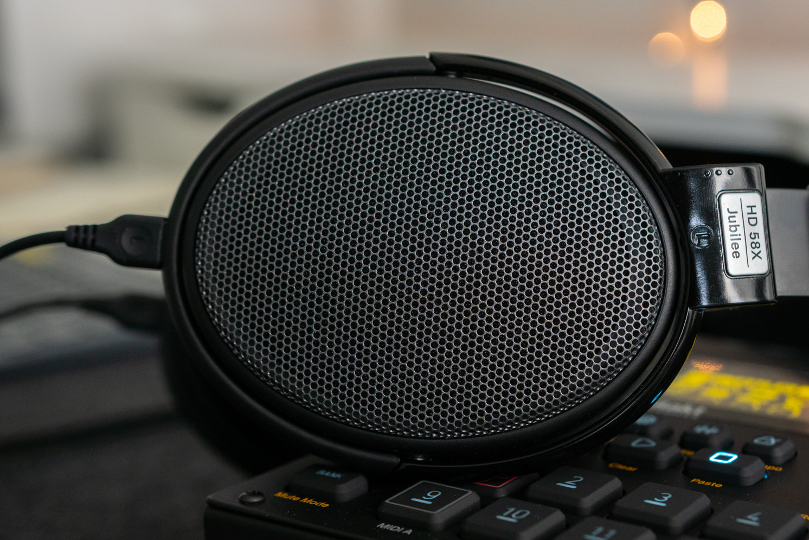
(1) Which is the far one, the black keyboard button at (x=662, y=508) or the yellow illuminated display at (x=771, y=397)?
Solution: the yellow illuminated display
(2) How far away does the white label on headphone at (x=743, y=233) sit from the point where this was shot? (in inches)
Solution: roughly 10.7in
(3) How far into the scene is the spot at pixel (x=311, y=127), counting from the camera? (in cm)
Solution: roughly 28.3cm
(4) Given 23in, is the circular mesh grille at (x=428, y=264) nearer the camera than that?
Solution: yes
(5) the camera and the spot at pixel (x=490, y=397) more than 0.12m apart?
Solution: yes
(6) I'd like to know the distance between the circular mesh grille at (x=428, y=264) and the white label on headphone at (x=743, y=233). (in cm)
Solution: roughly 6.3cm
